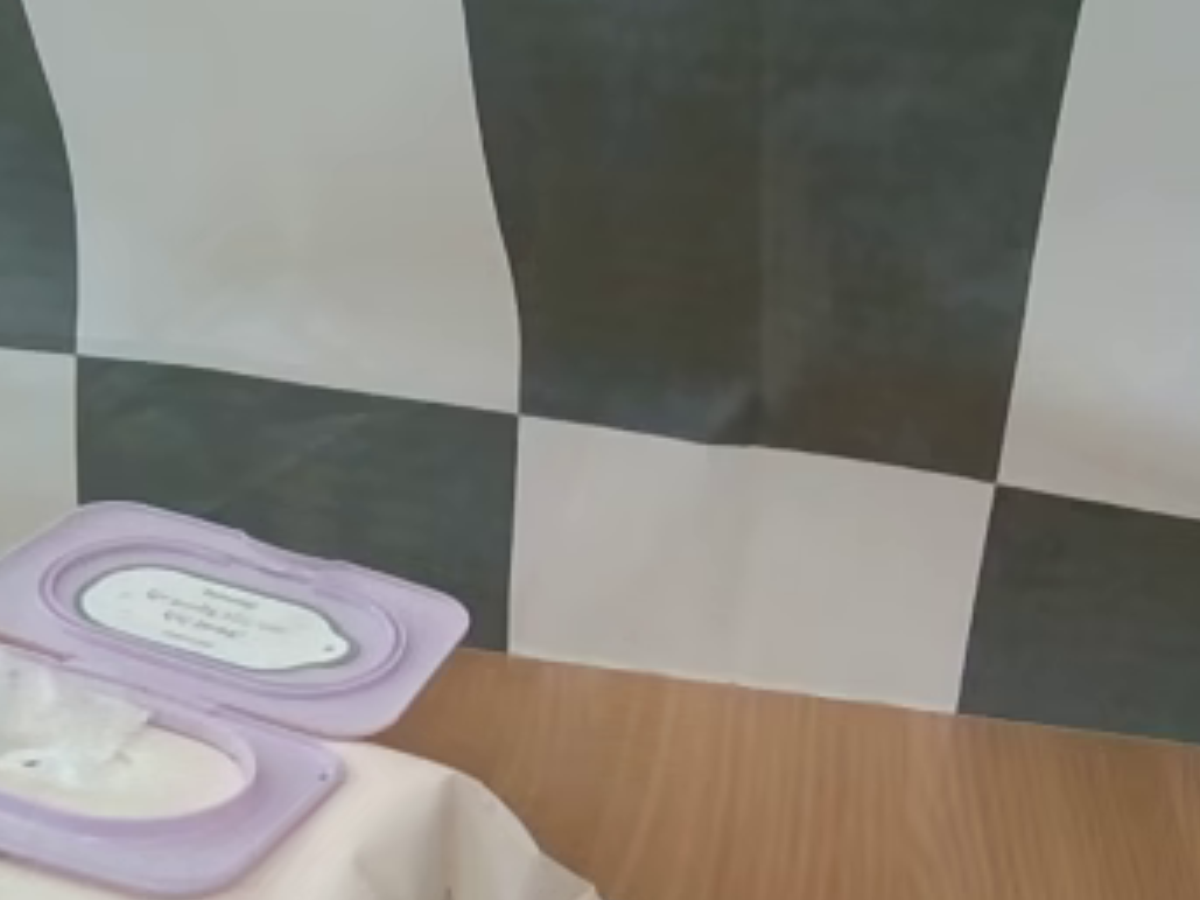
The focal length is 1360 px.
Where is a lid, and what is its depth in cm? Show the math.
Pixel: (166, 604)
Opposite edges: (5, 556), (429, 678)
Size in the image = sqrt((429 - 5)**2 + (678 - 556)**2) = 441 px
True size ~ 11.1 cm
Depth = focal length * true size / size in the image = 1360 * 11.1 / 441 = 34.2 cm
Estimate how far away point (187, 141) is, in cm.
40.6
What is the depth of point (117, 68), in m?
0.399
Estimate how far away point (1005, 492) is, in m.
0.421
